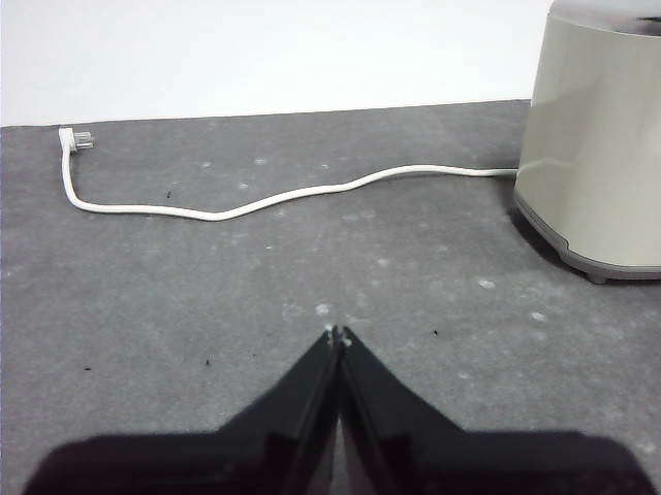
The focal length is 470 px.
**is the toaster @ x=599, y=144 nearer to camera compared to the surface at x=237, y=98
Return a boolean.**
true

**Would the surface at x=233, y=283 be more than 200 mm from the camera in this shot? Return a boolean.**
true

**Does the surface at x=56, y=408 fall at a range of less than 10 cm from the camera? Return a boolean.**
false

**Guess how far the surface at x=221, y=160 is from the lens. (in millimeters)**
The depth of the surface at x=221, y=160 is 585 mm.

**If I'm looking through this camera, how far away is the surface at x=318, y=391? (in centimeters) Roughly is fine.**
The surface at x=318, y=391 has a depth from the camera of 9 cm.

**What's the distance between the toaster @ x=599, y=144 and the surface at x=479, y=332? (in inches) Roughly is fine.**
Measured point to point, the toaster @ x=599, y=144 and the surface at x=479, y=332 are 6 in apart.

